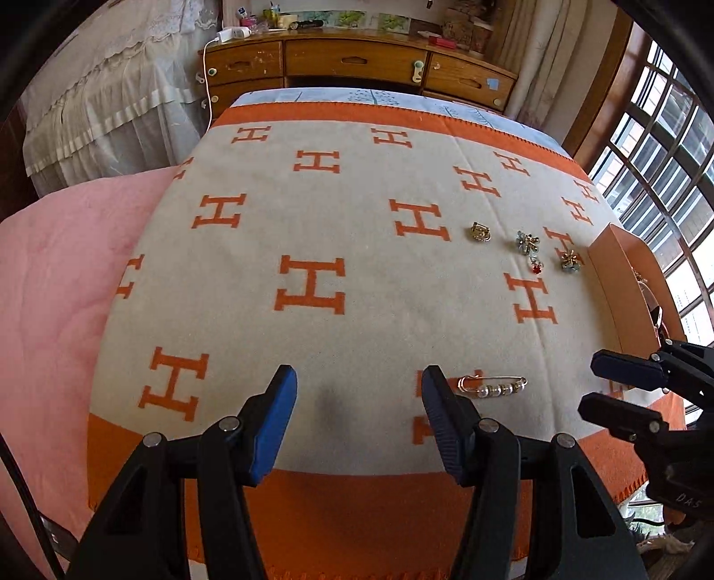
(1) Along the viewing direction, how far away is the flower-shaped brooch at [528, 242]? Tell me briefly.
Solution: Depth: 20.5 cm.
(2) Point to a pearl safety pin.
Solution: [493, 386]
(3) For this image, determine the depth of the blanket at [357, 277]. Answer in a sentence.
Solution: It's 18.8 cm away.
